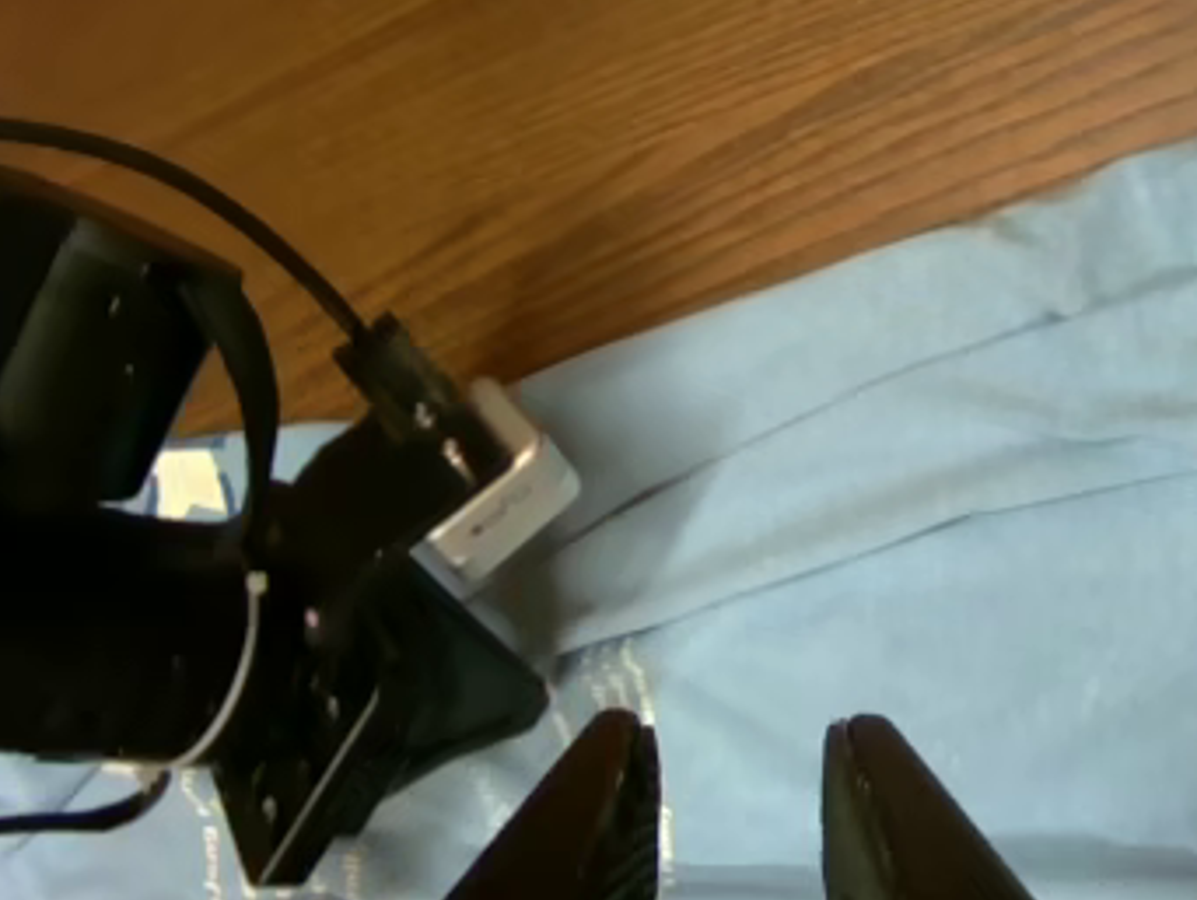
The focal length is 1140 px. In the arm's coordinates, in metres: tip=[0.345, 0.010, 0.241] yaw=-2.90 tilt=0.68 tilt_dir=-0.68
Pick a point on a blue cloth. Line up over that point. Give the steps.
Blue cloth: pixel (1013, 499)
Spot straight below the gripper: (1127, 559)
Offset right in the picture: about -0.031 m
Offset up in the picture: about 0.016 m
Picture right, in the arm's axes = (cos(yaw), sin(yaw)) = (cos(-2.90), sin(-2.90)) = (-0.971, -0.239)
Picture up, in the arm's axes = (-sin(yaw), cos(yaw)) = (0.239, -0.971)
Move = offset right * picture right + offset up * picture up = -0.031 * (-0.971, -0.239) + 0.016 * (0.239, -0.971) = (0.034, -0.008) m
Target = tip + move = (0.345, 0.010) + (0.034, -0.008) = (0.379, 0.002) m
Length of the move = sqrt(0.034^2 + (-0.008)^2) = 0.035 m
Lined up already (within 0.02 m)? 0.035 >= 0.02, so no
